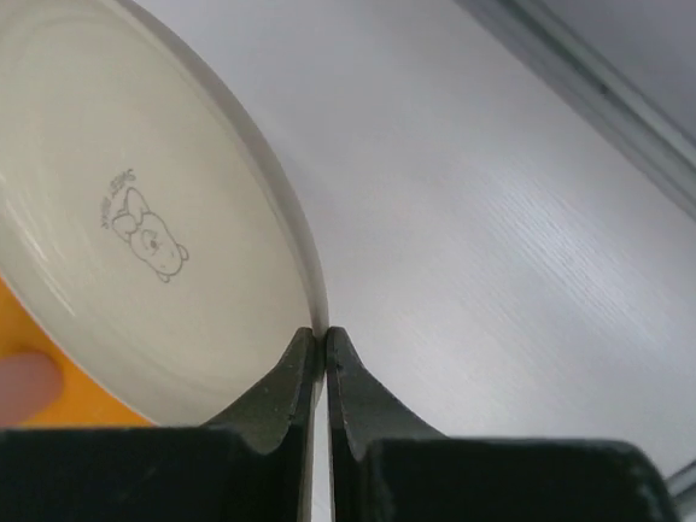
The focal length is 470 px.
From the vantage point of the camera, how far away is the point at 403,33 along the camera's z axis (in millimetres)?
382

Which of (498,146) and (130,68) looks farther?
(498,146)

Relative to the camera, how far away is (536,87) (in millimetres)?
362

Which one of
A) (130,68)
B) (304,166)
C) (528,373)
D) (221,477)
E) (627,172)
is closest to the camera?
(221,477)

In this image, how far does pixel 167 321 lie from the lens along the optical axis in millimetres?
208

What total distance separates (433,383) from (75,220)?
295 mm

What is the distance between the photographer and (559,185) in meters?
0.363

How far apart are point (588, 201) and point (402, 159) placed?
0.144m

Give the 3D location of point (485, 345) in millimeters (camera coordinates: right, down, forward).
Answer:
(111, 68, 384)

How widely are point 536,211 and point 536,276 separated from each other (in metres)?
0.050

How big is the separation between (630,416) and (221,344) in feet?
1.074

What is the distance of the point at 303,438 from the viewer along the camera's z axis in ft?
0.228

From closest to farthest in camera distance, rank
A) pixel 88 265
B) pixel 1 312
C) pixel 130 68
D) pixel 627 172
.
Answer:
pixel 130 68
pixel 88 265
pixel 627 172
pixel 1 312

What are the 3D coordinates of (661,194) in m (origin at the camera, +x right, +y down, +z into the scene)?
(0.228, -0.048, 0.349)

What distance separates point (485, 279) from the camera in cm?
38.0

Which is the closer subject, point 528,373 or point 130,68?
point 130,68

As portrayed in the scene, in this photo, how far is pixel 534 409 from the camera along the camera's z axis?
1.240 feet

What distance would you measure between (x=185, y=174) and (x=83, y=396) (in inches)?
16.42

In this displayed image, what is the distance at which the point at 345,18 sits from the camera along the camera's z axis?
392 millimetres

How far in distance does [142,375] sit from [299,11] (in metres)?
0.325

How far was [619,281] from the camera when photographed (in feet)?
1.174

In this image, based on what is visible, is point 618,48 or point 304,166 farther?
point 304,166

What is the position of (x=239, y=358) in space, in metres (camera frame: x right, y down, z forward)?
(-0.045, 0.041, 0.194)
